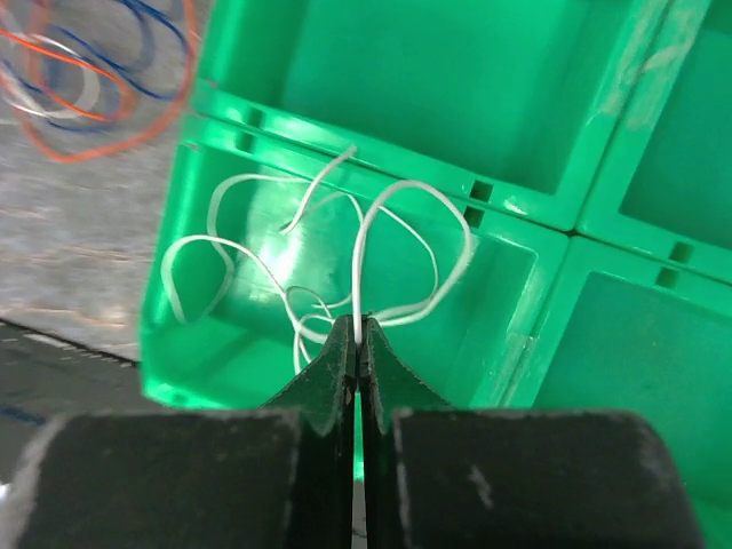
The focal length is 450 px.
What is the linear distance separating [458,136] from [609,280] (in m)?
0.107

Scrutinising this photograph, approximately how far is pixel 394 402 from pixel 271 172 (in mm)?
187

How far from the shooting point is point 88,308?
11.04 inches

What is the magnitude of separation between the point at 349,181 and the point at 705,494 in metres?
0.251

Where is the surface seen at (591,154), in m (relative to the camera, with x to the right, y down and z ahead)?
(0.077, -0.041, 0.150)

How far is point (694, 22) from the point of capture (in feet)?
0.455

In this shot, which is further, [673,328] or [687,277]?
[673,328]

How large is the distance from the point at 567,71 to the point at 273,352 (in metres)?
0.205

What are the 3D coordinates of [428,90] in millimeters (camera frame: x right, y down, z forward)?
(33, -94, 228)

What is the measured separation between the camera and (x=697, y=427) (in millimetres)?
233

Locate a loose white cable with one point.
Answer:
(357, 275)

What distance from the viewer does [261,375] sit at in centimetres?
21.8

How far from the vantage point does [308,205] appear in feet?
0.803

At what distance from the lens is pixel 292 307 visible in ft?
0.837

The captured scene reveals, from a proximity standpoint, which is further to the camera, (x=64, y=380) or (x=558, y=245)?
(x=64, y=380)

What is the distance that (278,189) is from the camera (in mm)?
247

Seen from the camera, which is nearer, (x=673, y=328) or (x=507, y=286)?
(x=507, y=286)

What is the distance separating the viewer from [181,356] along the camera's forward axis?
0.211 metres
